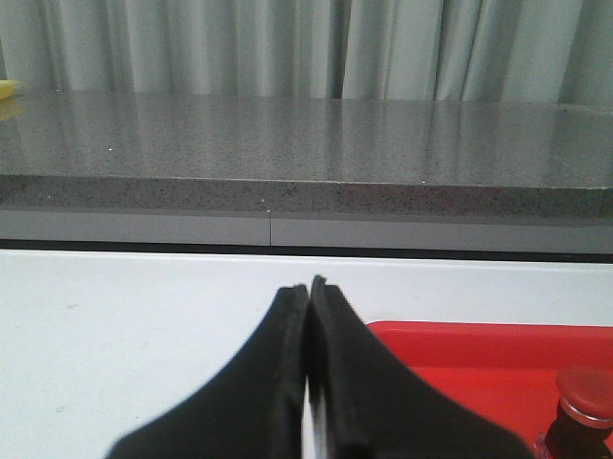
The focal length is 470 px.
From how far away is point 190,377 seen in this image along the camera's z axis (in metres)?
0.377

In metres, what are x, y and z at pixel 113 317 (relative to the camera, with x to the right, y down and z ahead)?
(-0.183, 0.104, 0.448)

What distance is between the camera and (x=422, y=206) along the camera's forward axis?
541 millimetres

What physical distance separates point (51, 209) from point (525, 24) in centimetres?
105.0

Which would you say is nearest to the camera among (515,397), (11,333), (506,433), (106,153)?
(506,433)

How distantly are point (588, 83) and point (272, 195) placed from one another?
0.999 meters

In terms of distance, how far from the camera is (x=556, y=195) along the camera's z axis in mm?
530

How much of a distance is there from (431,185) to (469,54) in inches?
27.35

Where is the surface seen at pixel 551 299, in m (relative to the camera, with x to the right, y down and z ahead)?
(0.254, 0.095, 0.493)

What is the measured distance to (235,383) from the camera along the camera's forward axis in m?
0.075

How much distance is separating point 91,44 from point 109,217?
72.8cm

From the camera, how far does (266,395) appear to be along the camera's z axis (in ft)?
0.235

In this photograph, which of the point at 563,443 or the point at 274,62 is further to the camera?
the point at 274,62

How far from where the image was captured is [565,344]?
0.386 m

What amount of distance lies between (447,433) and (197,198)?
1.659ft

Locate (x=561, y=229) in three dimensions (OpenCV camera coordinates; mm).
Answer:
(298, 24, 555)

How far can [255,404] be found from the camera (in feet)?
0.226

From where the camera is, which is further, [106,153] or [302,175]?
[106,153]

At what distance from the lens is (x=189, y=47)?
3.629ft

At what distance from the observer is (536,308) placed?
47.8 centimetres

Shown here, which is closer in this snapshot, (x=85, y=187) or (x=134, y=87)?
(x=85, y=187)

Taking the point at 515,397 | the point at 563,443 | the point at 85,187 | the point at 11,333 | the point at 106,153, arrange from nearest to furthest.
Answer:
the point at 563,443
the point at 515,397
the point at 11,333
the point at 85,187
the point at 106,153

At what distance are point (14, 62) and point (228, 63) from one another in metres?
0.482
